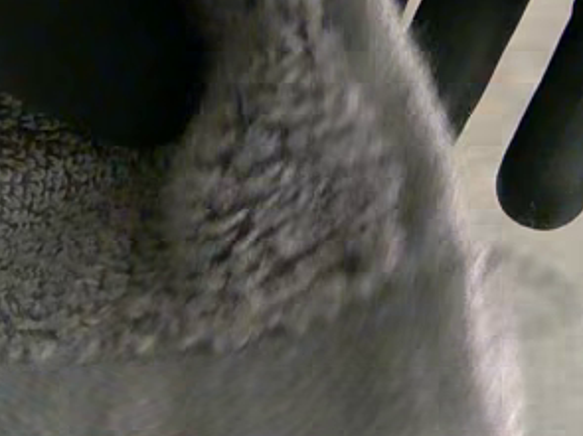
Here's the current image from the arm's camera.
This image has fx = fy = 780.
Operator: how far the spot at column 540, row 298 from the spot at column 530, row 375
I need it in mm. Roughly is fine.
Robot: 85 millimeters.
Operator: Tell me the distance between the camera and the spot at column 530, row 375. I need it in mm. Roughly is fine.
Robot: 762 millimeters.
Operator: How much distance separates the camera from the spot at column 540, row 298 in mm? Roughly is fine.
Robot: 730 millimeters.
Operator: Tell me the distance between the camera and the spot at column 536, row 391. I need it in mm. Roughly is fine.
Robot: 766 millimeters.
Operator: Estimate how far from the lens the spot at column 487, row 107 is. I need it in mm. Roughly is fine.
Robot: 684 millimeters.
